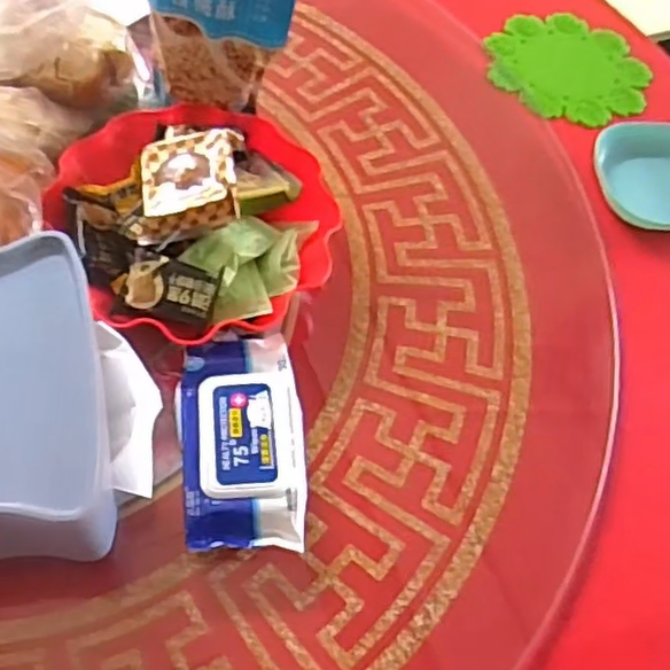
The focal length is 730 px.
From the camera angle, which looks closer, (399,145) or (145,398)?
(145,398)

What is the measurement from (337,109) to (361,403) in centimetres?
33.6

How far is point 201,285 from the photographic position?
1.811ft

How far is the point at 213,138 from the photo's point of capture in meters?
0.591

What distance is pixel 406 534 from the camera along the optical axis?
1.787ft

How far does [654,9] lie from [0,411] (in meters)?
1.625

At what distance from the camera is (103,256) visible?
574mm

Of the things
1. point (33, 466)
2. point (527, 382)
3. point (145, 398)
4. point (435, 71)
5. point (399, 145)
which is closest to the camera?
point (33, 466)

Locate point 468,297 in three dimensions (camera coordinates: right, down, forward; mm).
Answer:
(116, -32, 664)

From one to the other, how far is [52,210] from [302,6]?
0.420 metres

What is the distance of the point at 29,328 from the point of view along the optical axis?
17.59 inches

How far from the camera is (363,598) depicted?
1.694 feet

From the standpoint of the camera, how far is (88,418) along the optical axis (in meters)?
0.412

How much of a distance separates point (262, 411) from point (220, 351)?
0.069 metres

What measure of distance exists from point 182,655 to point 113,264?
1.009 feet

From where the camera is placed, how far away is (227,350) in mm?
571

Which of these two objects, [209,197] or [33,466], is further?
[209,197]

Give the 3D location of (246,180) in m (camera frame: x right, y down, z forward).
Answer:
(-0.078, -0.134, 0.636)

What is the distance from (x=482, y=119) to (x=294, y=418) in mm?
445

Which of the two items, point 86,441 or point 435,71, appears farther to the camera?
point 435,71

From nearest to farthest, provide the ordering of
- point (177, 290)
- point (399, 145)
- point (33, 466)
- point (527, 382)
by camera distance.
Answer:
1. point (33, 466)
2. point (177, 290)
3. point (527, 382)
4. point (399, 145)

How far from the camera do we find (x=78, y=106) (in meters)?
0.666

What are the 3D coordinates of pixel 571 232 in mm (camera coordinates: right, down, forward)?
(223, -96, 729)
